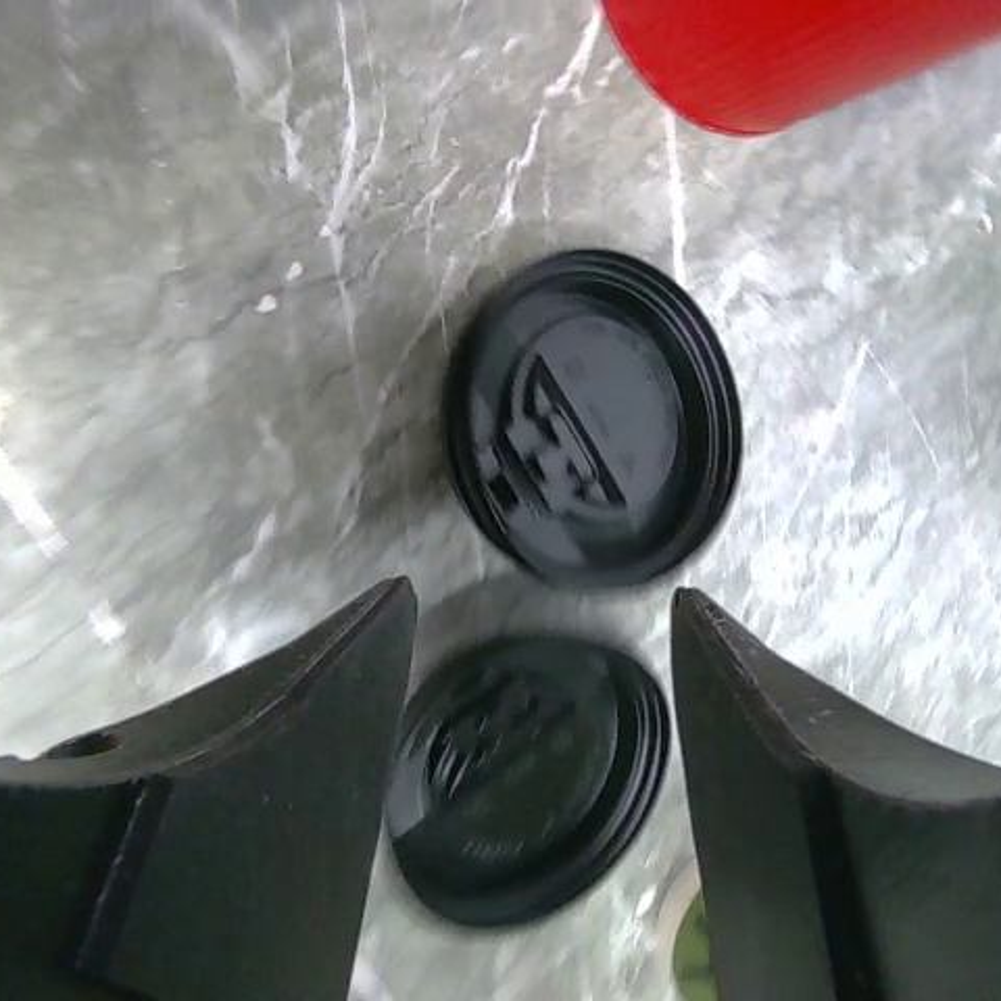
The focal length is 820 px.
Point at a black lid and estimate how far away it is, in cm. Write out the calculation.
Pixel: (591, 418)
Opposite edges: (593, 251), (593, 584)
Span in the image = 584 - 251 = 333 px
Physical span: about 9.1 cm
Distance from the camera = focal length * physical span / span in the image = 820 * 9.1 / 333 = 22.4 cm
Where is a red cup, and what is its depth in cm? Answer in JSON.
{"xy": [745, 67], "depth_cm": 22.2}
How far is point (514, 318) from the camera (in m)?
0.22
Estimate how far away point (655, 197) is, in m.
0.25
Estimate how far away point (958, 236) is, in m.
0.32
